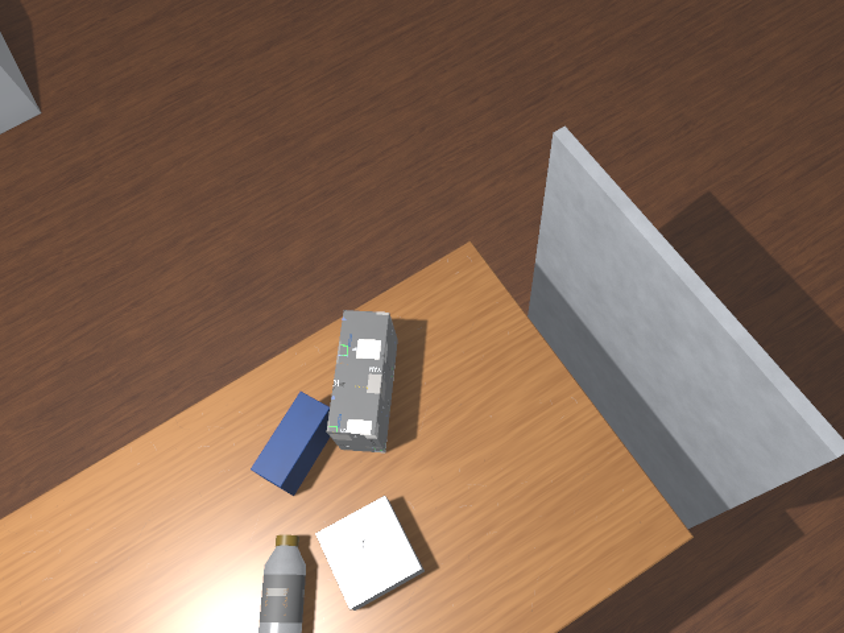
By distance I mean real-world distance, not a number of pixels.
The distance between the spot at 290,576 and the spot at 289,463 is 13.9 centimeters.
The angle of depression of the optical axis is 67°.
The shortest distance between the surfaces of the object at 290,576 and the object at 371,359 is 12.7 centimeters.
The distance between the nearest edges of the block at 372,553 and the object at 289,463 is 6.9 centimeters.
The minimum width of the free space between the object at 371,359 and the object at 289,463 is 0.7 centimeters.
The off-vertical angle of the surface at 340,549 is 90°.
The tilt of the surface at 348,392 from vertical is 90°.
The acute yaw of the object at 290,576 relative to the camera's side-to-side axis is 89°.
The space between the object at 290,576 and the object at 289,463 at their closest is 5.5 centimeters.
